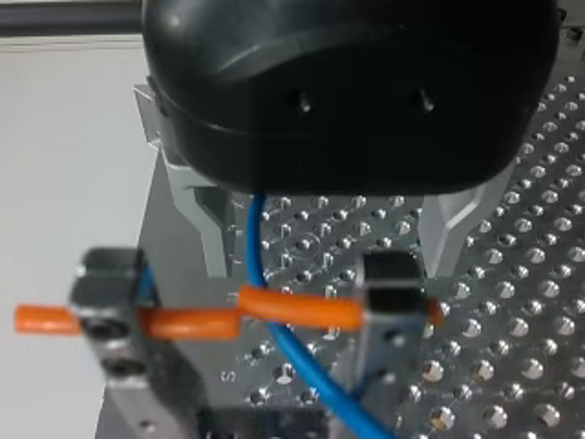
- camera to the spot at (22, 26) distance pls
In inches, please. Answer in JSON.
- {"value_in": 20.2}
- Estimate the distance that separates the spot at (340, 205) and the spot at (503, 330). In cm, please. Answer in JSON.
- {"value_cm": 10.1}
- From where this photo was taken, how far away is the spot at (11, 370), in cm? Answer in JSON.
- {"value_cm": 23.7}
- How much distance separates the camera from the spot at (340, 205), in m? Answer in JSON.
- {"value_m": 0.292}
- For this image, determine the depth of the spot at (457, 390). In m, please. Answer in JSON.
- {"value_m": 0.221}
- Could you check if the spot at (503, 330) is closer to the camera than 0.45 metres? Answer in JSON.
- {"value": true}
